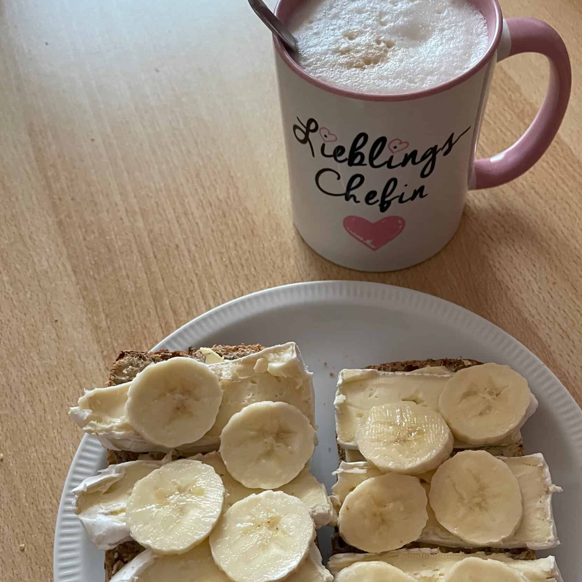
Check whether the distance from the camera to the pink and white mug exceeds 20 cm. Reply YES or NO.
YES
Check whether the distance from the camera to the metal spoon exceeds 60 cm. Reply YES or NO.
NO
Check whether the distance from the camera to the slice of whole grain bread at pixel <131, 549> exceeds 50 cm. Reply YES or NO.
NO
Check whether the distance from the camera to point <514, 491> exceeds 20 cm. Reply YES or NO.
YES
Check whether the distance from the camera to point <172, 53> exceeds 30 cm. Reply YES or NO.
YES
Check whether the distance from the camera to point <548, 339> exceeds 70 cm. Reply YES or NO.
NO
